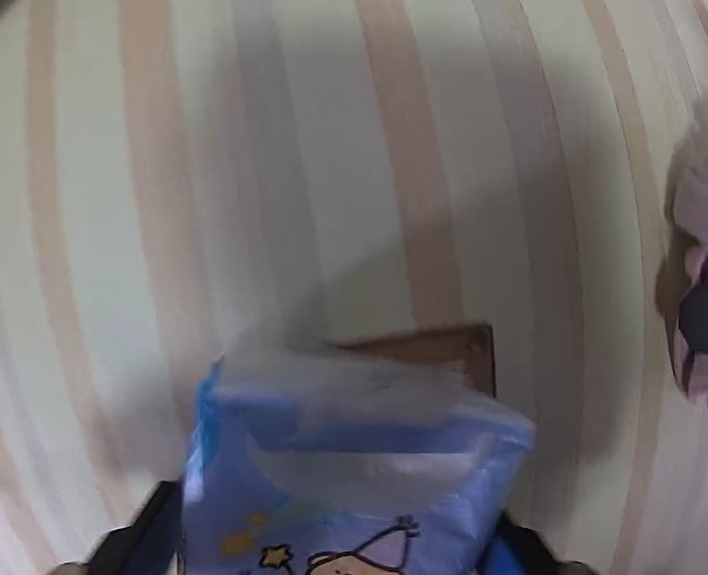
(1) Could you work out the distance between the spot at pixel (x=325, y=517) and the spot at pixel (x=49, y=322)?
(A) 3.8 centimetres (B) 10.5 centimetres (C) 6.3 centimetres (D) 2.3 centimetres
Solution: B
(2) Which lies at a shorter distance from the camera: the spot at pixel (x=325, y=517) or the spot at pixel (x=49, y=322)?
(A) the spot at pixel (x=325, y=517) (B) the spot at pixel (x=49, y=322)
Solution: A
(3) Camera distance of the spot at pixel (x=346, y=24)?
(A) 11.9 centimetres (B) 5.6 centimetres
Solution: A
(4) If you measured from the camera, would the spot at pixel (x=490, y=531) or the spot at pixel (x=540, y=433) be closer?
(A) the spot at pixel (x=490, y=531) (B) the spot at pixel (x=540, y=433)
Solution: A
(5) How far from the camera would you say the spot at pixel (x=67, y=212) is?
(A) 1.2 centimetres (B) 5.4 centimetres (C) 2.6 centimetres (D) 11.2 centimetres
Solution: D
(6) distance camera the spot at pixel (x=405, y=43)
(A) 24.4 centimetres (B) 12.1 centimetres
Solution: B
